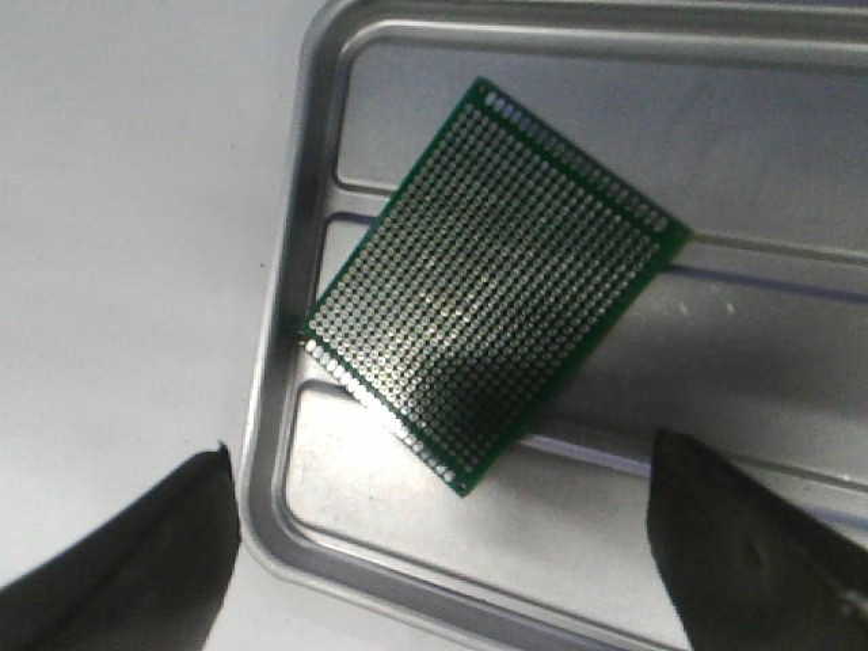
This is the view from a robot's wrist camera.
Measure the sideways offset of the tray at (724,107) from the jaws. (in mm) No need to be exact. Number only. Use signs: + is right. 59
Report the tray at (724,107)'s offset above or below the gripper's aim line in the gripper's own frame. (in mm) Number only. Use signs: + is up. 61
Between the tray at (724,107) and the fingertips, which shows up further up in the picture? the tray at (724,107)
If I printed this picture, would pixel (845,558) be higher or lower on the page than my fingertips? lower
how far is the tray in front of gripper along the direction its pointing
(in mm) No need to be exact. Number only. 51
